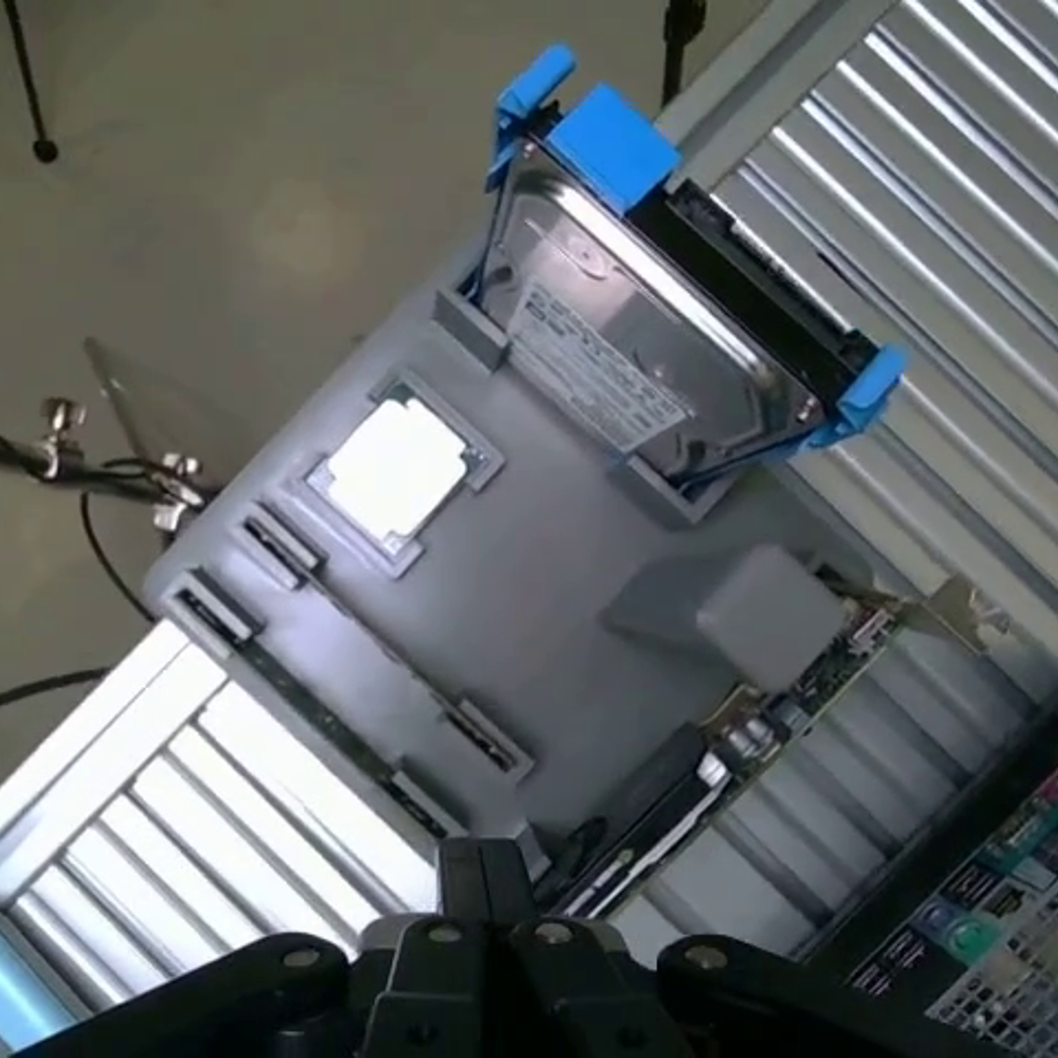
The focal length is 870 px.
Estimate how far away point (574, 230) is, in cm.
21.2
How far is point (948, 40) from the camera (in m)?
0.36
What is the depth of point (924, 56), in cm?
36.5
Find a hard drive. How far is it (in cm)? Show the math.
Pixel: (642, 318)
Edge pixels: (503, 186), (796, 444)
Apparent span = √((796 − 503)² + (444 − 186)²) = 390 px
Actual span ≈ 10.2 cm
Depth = focal length × actual span ÷ apparent span = 870 × 10.2 ÷ 390 = 22.8 cm
